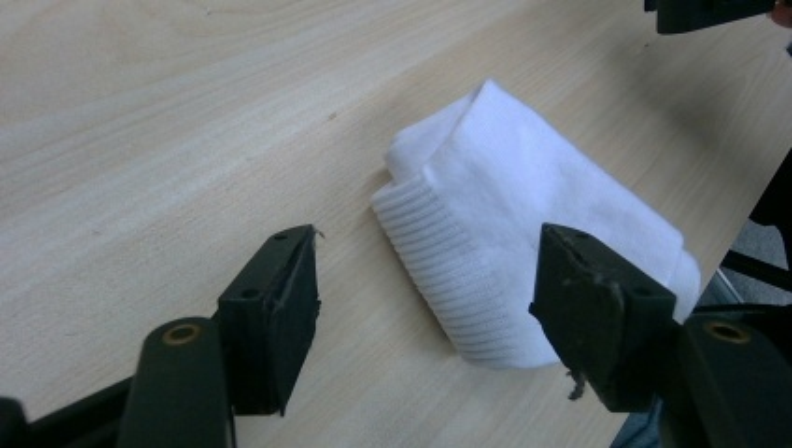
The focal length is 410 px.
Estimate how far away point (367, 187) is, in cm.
16.5
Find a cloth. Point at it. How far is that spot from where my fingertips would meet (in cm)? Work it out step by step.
Where the fingertips would meet: at (430, 250), depth ≈ 11.4 cm
Cloth: at (494, 178), depth ≈ 13.6 cm
Ahead = object depth - fingertip depth = 13.6 - 11.4 = 2.2 cm
Right of the fingertips ≈ 2.3 cm
Down from the fingertips ≈ -2.3 cm
Distance = sqrt(ahead^2 + right^2 + down^2) = sqrt(2.2^2 + 2.3^2 + (-2.3)^2) = 3.9 cm
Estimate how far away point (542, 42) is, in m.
0.22
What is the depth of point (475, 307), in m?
0.14
